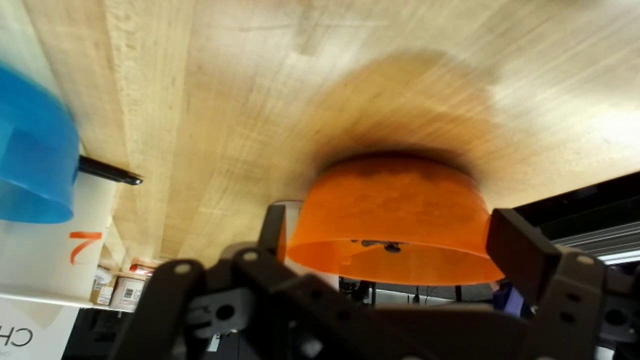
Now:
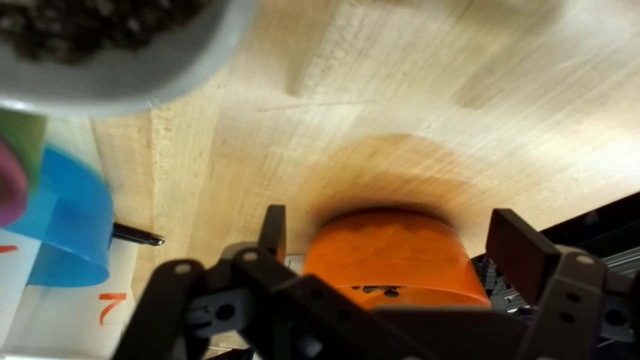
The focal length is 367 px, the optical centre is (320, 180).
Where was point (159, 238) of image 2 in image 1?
[136, 177]
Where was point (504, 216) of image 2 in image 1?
on the gripper
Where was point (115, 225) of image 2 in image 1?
[84, 160]
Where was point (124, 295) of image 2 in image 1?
[99, 234]
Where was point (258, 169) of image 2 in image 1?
[242, 105]
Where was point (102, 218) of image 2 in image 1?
[66, 152]
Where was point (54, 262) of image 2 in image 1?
[15, 197]
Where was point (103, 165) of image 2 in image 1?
[61, 89]
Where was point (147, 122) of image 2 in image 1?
[104, 35]
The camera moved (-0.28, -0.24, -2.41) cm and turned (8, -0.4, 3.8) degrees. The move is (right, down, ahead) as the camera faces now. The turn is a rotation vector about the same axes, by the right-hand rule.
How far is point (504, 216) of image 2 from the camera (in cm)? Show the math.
Same point in image 1: it moves with the camera, so can't triangulate
Depth: about 14.8 cm
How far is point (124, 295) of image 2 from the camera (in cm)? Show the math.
Same point in image 1: (99, 234)
Lens distortion: small
Corrected for the turn = (99, 234) rotated by (-8, 0.4, -3.8) degrees = (101, 303)
Disparity in x = 101 - 124 = -23 px
Pixels from centre = 101 - 320 = -219 px
Depth = (focal length * move right - pixels from centre * move ahead) / disparity = (367 * (-0.28) - (-219) * (-2.41)) / (-23) = (-102.76 - 527.79) / (-23) = -630.55 / (-23) = 27.4 cm
